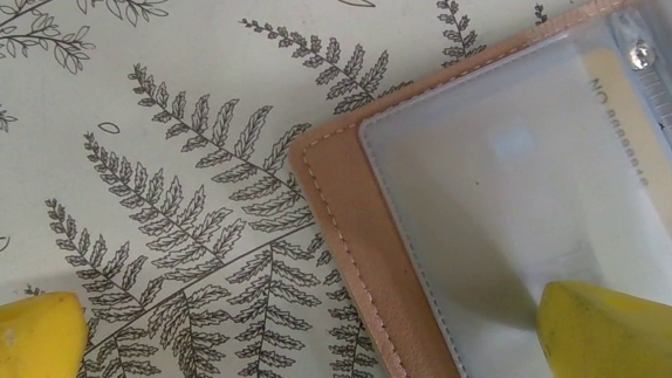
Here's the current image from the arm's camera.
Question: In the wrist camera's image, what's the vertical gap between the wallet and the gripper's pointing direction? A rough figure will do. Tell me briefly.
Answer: About 22mm up.

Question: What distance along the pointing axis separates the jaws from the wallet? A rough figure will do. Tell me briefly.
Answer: Roughly 18mm.

